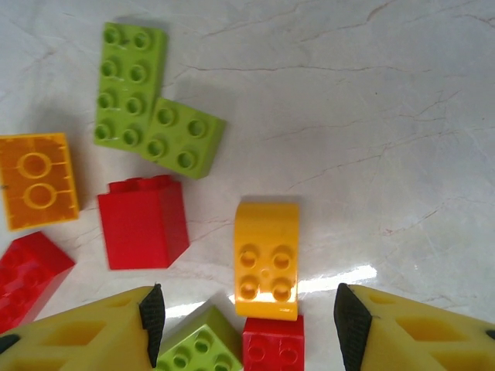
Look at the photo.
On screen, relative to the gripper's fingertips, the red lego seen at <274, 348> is lower.
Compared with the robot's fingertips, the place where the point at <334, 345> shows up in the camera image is lower.
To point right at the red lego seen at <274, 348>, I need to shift 1.4 centimetres right and 7.0 centimetres down.
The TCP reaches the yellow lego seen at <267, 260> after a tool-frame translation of 1.0 centimetres right, 2.5 centimetres down and 4.9 centimetres forward.
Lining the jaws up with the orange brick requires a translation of 10.9 centimetres left and 0.6 centimetres up.
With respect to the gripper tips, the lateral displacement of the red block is 4.9 centimetres left.
